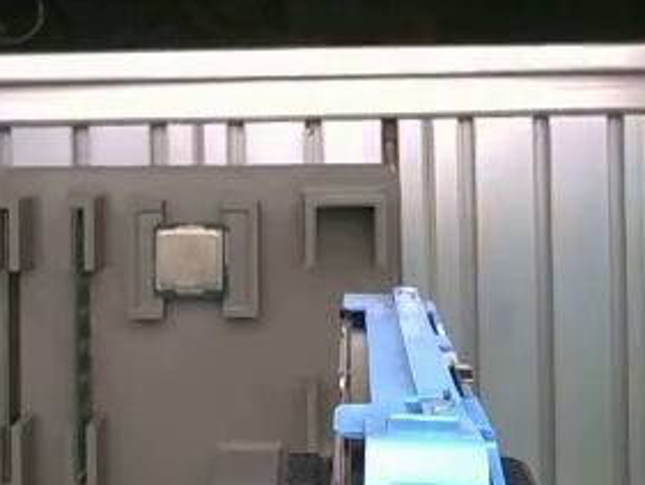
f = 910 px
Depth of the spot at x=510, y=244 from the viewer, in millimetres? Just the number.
474
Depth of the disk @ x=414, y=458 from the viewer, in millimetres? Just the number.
136
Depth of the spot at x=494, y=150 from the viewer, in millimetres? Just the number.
469
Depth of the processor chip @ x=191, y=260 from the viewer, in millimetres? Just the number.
454
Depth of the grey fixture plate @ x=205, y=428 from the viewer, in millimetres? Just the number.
475
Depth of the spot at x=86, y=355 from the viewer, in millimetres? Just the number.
467
